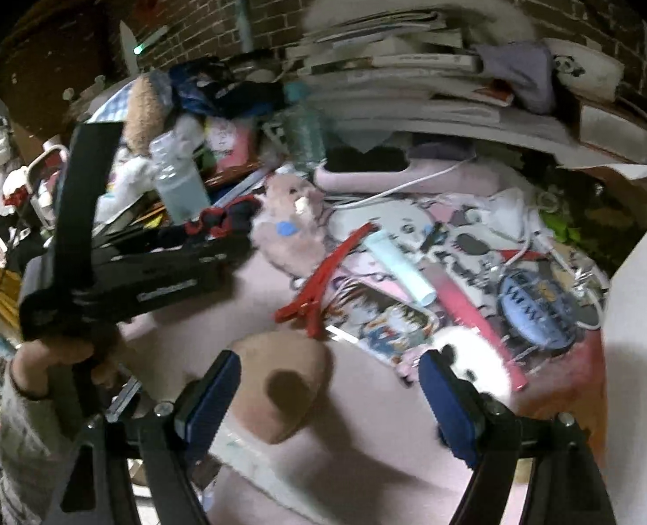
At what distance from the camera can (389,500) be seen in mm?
78

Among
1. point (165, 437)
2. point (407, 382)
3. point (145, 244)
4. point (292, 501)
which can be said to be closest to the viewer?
point (165, 437)

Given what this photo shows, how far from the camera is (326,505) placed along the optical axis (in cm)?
8.0

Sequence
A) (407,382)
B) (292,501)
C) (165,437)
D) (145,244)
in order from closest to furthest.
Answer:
(165,437), (292,501), (407,382), (145,244)

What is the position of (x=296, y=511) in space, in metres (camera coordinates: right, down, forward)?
(-0.013, 0.106, 0.078)

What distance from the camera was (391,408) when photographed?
0.111 m

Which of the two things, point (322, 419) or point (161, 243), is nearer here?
point (322, 419)

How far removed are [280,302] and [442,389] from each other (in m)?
0.108

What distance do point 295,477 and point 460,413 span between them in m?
0.076

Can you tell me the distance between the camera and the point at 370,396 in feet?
0.384

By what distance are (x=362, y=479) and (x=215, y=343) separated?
0.107 meters

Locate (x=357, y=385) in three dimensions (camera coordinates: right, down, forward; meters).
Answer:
(0.016, 0.060, 0.122)

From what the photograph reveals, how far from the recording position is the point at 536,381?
4.20 inches

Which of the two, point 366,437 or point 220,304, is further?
point 220,304

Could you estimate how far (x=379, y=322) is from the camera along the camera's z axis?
14.8 centimetres

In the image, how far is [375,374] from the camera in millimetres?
125

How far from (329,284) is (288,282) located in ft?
0.092

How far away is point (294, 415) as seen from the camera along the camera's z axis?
0.360 feet

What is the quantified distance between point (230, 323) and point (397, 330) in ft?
0.321

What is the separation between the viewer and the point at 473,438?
0.186ft

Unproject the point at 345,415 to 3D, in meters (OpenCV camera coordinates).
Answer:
(0.010, 0.071, 0.111)

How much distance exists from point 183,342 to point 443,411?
0.143 metres

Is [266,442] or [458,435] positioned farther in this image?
[266,442]
